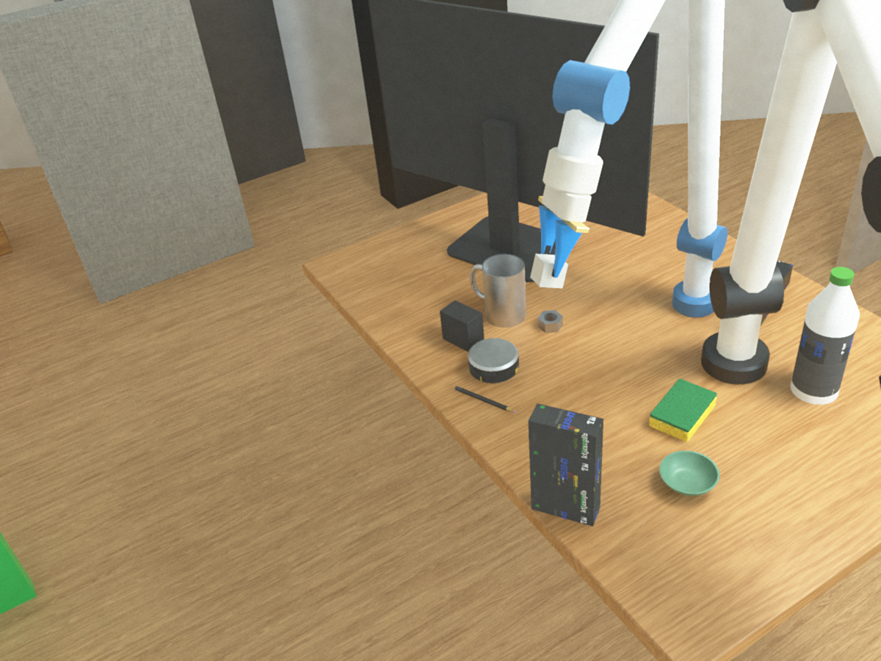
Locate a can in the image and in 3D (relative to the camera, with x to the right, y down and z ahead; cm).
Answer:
(493,360), at (8.8, 5.0, 139.1)

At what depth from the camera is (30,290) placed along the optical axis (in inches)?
134.89

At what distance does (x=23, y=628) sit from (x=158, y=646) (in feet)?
1.24

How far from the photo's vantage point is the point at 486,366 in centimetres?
138.1

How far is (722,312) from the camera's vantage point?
4.204 feet

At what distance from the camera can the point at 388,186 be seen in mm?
3656

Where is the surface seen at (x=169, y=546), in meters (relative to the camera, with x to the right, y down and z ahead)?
(-0.744, 0.594, 2.325)

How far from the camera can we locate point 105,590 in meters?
2.23

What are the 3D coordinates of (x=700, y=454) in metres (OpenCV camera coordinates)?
(0.370, 0.177, 1.206)

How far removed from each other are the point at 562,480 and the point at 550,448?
0.06 meters

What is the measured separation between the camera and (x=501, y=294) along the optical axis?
1.47 m

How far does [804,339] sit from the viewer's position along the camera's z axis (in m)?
1.26

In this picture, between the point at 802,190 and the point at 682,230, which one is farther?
the point at 802,190

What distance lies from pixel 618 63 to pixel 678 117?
10.983ft

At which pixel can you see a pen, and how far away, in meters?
(484, 399), 1.362 meters

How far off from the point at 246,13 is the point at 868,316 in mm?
2987

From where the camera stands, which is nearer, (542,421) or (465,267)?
(542,421)

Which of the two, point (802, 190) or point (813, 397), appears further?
point (802, 190)

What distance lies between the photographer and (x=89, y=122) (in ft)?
9.65
